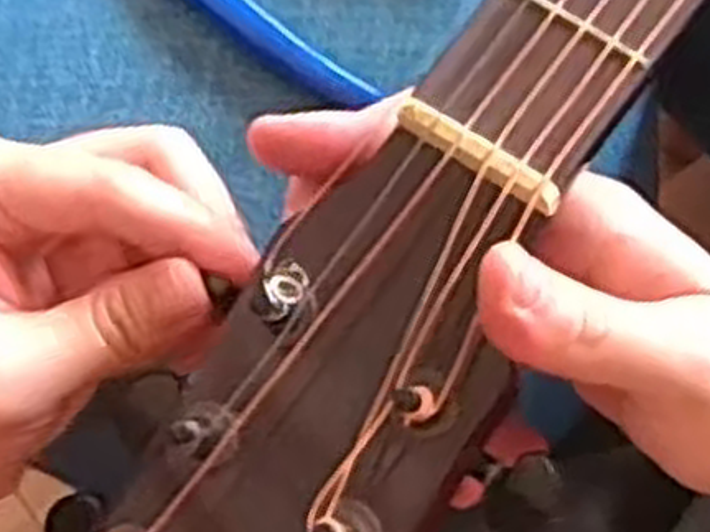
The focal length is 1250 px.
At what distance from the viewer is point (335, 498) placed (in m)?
0.285

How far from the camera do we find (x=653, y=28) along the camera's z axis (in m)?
0.292

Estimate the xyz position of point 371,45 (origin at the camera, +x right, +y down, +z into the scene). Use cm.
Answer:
(0.8, -7.0, 41.6)

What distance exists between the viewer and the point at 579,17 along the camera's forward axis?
0.297 metres

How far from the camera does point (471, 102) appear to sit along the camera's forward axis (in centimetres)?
29.7

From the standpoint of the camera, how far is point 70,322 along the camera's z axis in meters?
0.335

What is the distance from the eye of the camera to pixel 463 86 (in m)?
0.299

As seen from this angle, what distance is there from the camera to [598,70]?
292 millimetres

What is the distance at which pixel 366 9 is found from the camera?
422mm

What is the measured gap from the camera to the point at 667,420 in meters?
0.298
